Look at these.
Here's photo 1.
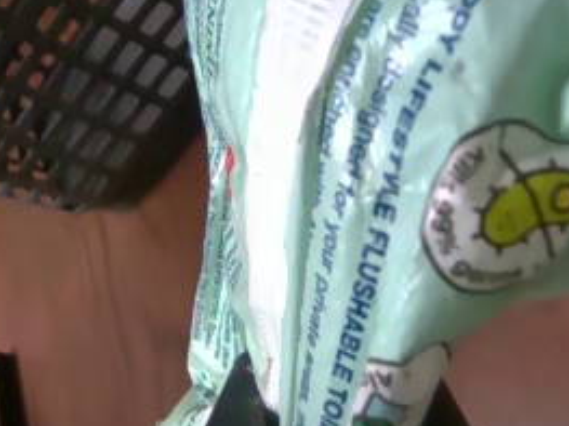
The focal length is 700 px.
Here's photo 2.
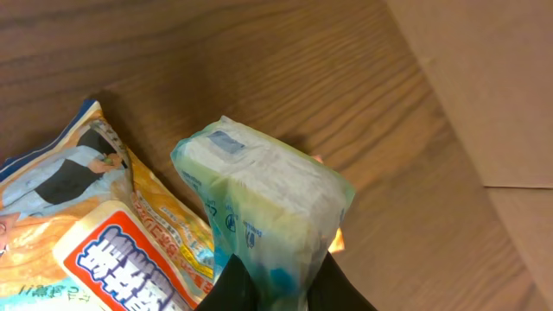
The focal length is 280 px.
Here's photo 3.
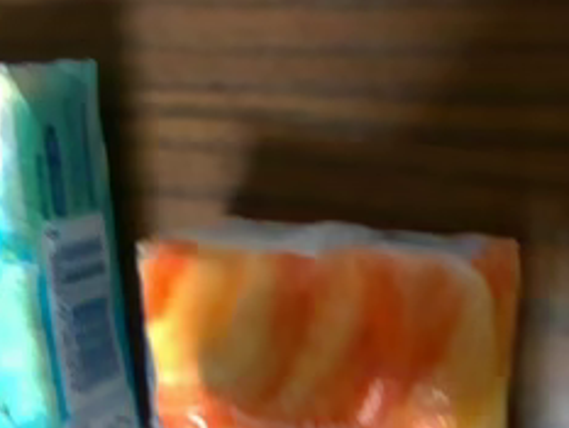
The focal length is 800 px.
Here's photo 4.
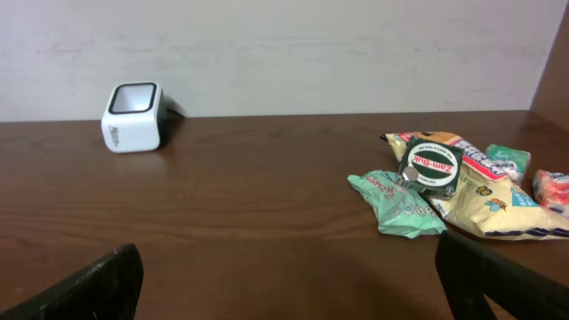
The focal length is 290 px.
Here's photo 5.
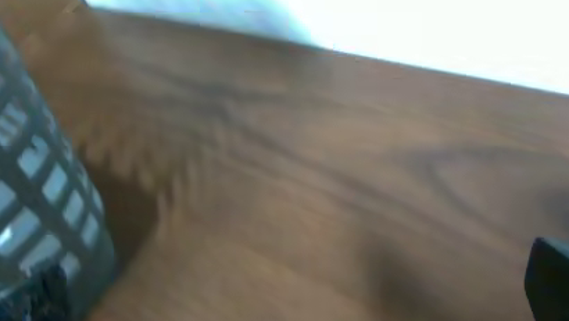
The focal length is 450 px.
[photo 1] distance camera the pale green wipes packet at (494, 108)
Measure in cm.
5.7 centimeters.
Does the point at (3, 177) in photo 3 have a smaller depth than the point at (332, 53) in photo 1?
No.
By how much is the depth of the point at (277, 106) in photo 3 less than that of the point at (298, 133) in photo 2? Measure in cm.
10.8 centimeters.
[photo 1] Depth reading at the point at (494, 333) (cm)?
34.5 centimeters.
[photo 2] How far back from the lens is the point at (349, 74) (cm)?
26.6 centimeters.
